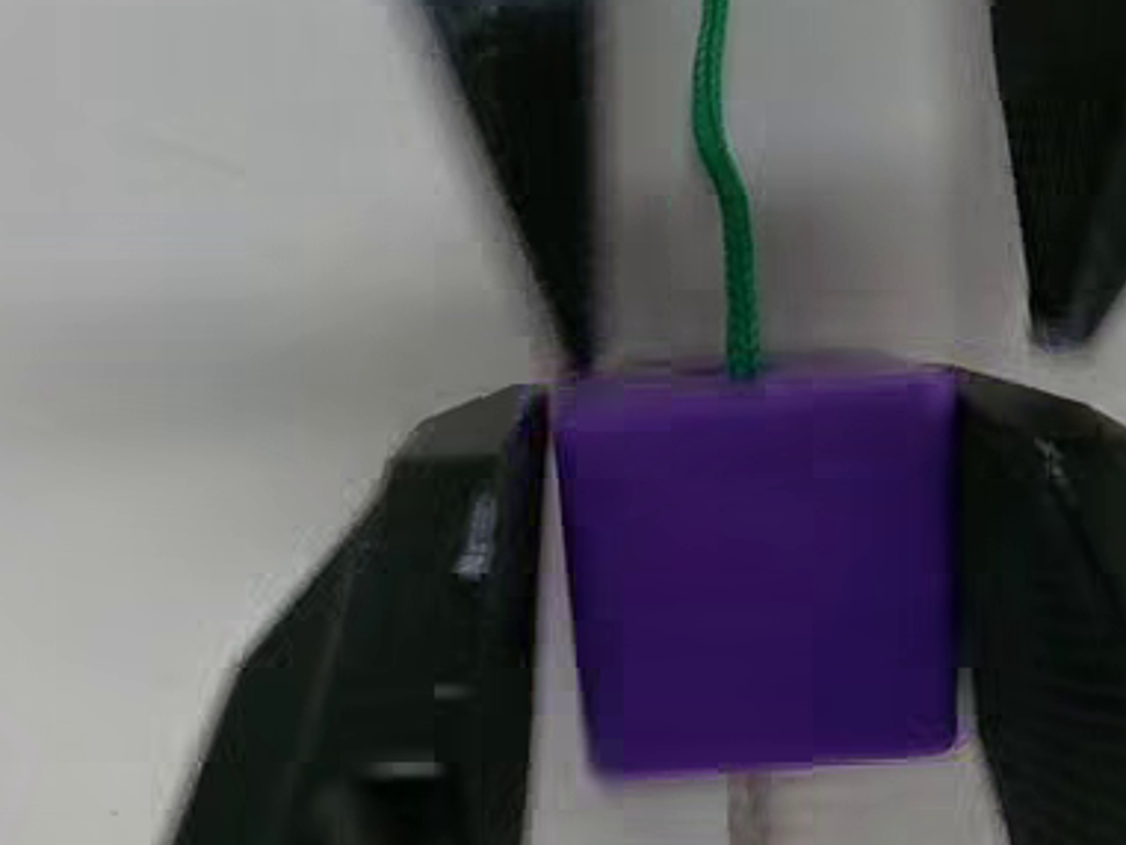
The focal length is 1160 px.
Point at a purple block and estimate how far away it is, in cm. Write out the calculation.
Location: (763, 562)
Edge pixels: (568, 582), (957, 553)
Span in pixels = √((957 − 568)² + (582 − 553)²) = 390 px
True span ≈ 2.9 cm
Depth = focal length × true span ÷ span in pixels = 1160 × 2.9 ÷ 390 = 8.6 cm
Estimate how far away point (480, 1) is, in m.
0.07
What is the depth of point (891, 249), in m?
0.10
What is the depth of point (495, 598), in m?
0.07
